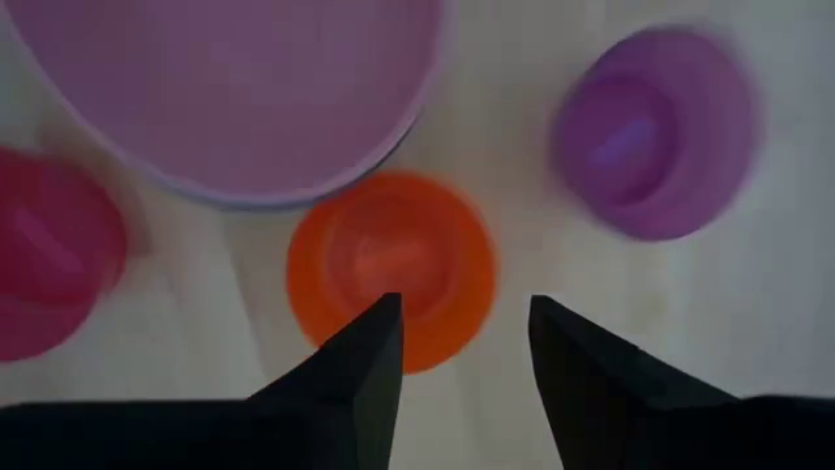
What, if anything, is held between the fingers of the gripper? Nothing
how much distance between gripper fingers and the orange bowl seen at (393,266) 174 mm
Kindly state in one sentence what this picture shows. The picture shows a dark two-fingered gripper above a pale surface on which colourful cup-like objects and a large pinkish-mauve dish are placed.
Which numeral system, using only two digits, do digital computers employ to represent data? The binary system
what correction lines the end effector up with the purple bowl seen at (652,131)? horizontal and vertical 143 mm right, then 23 mm up
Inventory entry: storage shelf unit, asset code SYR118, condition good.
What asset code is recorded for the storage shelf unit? SYR118
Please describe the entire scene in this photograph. Several round, cup-like objects in orange, purple and pinkish red rest on a pale surface, together with a large pinkish-mauve dish at the upper left. Two dark gripper fingers extend into view from the bottom edge. The picture is dim and somewhat blurred.
